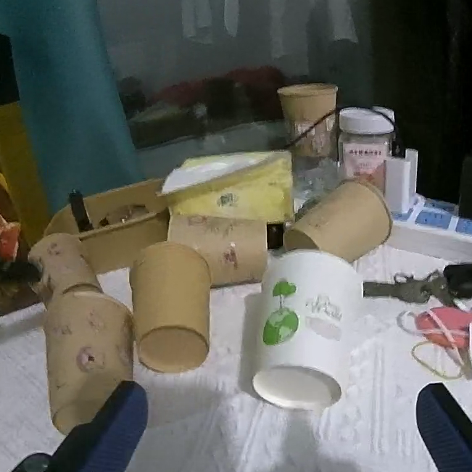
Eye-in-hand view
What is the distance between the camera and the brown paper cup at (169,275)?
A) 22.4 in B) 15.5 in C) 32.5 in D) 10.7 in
D)
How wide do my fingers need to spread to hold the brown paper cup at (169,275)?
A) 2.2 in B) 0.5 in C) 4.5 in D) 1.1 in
A)
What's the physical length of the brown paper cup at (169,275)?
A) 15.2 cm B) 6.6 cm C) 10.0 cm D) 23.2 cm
C)
